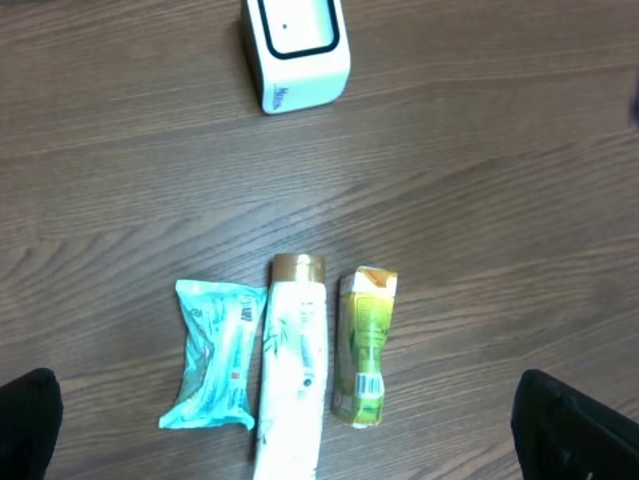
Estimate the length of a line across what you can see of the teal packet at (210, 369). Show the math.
Actual size ≈ 12.2 cm
Opposite edges: (205, 427), (220, 283)
Apparent size = √((220 − 205)² + (427 − 283)²) = 145 px
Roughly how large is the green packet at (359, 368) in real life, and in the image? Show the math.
Actual size ≈ 13.1 cm
Opposite edges: (353, 425), (370, 269)
Apparent size = √((370 − 353)² + (425 − 269)²) = 157 px
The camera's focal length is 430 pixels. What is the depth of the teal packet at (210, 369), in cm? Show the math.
Depth = focal length × actual size ÷ apparent size = 430 × 12.2 ÷ 145 = 36.2 cm
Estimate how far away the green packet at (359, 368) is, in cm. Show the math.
Depth = focal length × actual size ÷ apparent size = 430 × 13.1 ÷ 157 = 35.9 cm
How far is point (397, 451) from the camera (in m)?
0.409
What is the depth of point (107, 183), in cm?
41.9
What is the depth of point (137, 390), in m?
0.386
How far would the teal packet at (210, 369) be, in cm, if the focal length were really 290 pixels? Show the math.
Depth = focal length × actual size ÷ apparent size = 290 × 12.2 ÷ 145 = 24.4 cm
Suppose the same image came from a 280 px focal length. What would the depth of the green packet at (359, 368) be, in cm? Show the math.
Depth = focal length × actual size ÷ apparent size = 280 × 13.1 ÷ 157 = 23.4 cm
